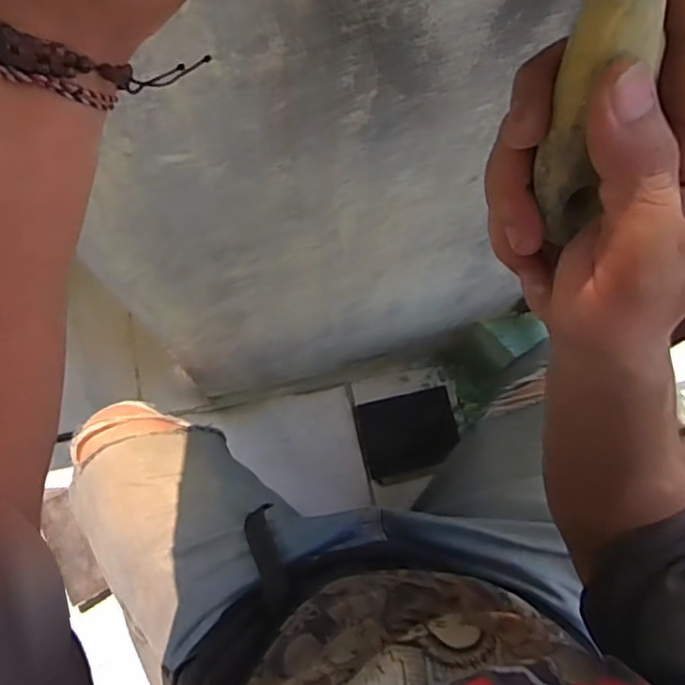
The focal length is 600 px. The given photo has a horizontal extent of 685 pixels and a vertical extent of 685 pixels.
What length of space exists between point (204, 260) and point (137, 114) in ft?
0.547

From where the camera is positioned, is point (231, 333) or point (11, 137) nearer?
point (11, 137)

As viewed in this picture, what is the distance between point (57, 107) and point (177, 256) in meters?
0.233

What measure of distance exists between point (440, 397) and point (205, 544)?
17.50 inches

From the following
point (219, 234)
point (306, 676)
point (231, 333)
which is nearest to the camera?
point (306, 676)

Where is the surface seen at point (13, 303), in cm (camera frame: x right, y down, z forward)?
(-12.7, -1.5, 23.2)

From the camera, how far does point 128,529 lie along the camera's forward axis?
57.0cm

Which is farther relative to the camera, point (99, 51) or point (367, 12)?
point (367, 12)

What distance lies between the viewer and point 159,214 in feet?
1.273

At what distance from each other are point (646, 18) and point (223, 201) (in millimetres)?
286

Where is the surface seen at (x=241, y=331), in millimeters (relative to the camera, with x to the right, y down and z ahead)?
(-107, -11, 636)

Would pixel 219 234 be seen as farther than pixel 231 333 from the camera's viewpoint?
No

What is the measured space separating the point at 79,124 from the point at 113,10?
0.141 ft

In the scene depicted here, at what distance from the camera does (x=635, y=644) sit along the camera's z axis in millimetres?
323

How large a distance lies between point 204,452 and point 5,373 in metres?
0.415

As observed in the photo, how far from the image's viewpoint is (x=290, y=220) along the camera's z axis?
0.438 m

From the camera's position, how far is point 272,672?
40.5cm

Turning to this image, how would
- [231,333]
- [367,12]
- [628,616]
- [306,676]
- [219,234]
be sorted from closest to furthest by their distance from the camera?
1. [367,12]
2. [628,616]
3. [306,676]
4. [219,234]
5. [231,333]

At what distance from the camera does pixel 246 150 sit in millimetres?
351

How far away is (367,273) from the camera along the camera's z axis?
1.881ft

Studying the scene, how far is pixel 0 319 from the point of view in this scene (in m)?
0.231

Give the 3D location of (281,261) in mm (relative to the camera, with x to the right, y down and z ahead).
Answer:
(-50, -66, 489)

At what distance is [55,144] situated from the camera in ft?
0.722
